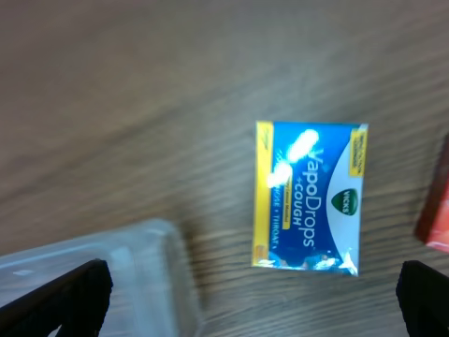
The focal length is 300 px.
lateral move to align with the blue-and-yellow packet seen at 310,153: Right: 1.7in.
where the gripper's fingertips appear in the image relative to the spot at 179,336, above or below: Above.
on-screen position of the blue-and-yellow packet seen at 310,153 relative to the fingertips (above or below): Above.
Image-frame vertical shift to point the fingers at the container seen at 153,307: Down.
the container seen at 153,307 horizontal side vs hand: Left.
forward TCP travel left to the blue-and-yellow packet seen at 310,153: 5.4in.
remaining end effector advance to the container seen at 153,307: 5.1in.
